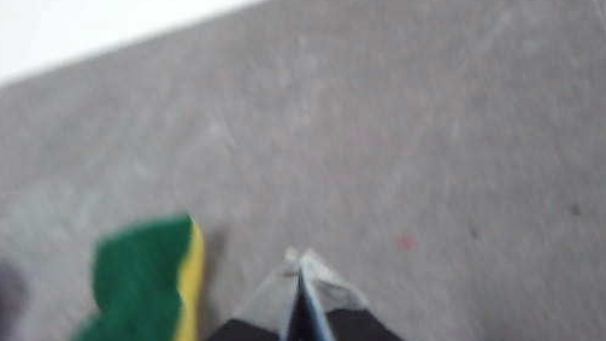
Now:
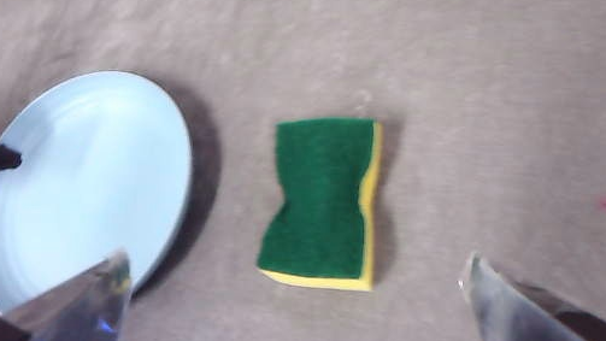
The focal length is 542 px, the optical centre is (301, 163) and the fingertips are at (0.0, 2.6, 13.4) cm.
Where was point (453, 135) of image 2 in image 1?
[270, 231]
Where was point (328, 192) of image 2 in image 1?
[143, 281]
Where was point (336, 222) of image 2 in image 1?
[148, 303]
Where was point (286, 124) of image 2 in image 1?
[104, 241]
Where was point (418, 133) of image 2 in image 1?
[239, 237]
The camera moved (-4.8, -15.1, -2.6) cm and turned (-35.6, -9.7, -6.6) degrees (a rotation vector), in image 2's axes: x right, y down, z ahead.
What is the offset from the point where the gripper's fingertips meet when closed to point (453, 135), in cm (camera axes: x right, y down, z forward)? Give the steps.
Match in image 1: (270, 231)
Lens distortion: small
Without the rotation = (270, 231) rotated by (35.6, 9.7, 6.6) degrees = (380, -130)
Disparity in y = -130 - 135 = -265 px
Pixels from centre = -130 - 163 = -293 px
Depth = (focal length × move down - pixels from centre × move ahead) / disparity = (542 × (-15.1) - (-293) × (-2.6)) / (-265) = (-8184.2 - 761.8) / (-265) = -8946 / (-265) = 33.8 cm
Right of the camera = (x - centre x) × depth / focal length = (453 - 301) × 33.8 / 542 = 9.5 cm
Down from the camera = (y - centre y) × depth / focal length = (135 - 163) × 33.8 / 542 = -1.7 cm
From the fingertips = (right, down, depth) - fingertips = (9.5, -1.7, 33.8) - (0.0, 2.6, 13.4) = (9.5, -4.3, 20.4) cm
Between the fingers? no
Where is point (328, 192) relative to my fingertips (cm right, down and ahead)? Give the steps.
Match in image 1: (143, 281)
Lens distortion: small
Without the rotation = (143, 281) rotated by (35.6, 9.7, 6.6) degrees = (241, -84)
Disparity in y = -84 - 192 = -276 px
Pixels from centre = -84 - 163 = -247 px
Depth = (focal length × move down - pixels from centre × move ahead) / disparity = (542 × (-15.1) - (-247) × (-2.6)) / (-276) = (-8184.2 - 642.2) / (-276) = -8826.4 / (-276) = 32.0 cm
Right of the camera = (x - centre x) × depth / focal length = (328 - 301) × 32.0 / 542 = 1.6 cm
Down from the camera = (y - centre y) × depth / focal length = (192 - 163) × 32.0 / 542 = 1.7 cm
From the fingertips = (right, down, depth) - fingertips = (1.6, 1.7, 32.0) - (0.0, 2.6, 13.4) = (1.6, -0.9, 18.6) cm
Between the fingers? no
